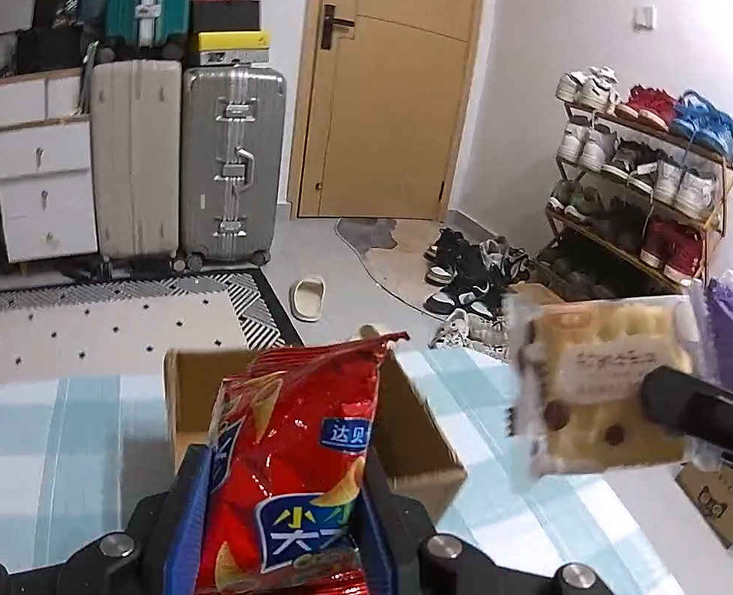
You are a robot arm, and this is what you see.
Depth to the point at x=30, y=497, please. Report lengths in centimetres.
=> 37 cm.
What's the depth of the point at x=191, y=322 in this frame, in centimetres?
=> 180 cm.
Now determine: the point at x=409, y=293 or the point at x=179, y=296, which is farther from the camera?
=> The point at x=409, y=293.
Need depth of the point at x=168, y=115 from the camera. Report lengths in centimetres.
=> 167 cm.
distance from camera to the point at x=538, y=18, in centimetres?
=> 243 cm.
